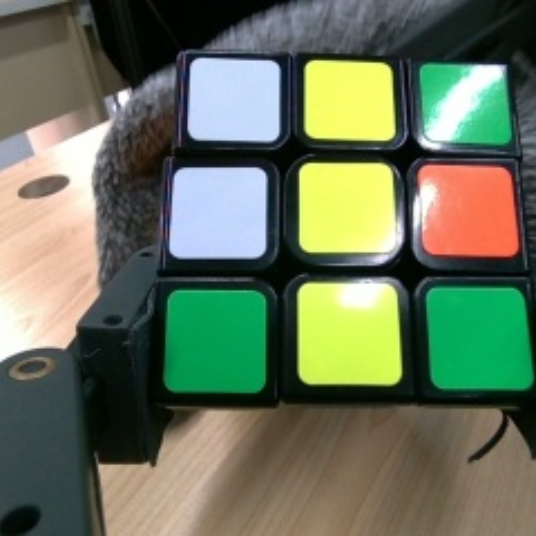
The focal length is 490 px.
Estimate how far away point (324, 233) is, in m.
0.083
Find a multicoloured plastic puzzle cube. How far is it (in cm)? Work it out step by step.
Location: (345, 293)
Opposite edges: (161, 228), (523, 228)
Apparent size = 523 − 161 = 362 px
Physical size ≈ 6.3 cm
Distance = focal length × physical size ÷ apparent size = 490 × 6.3 ÷ 362 = 8.5 cm
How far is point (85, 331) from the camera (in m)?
0.073
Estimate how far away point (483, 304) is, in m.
0.079
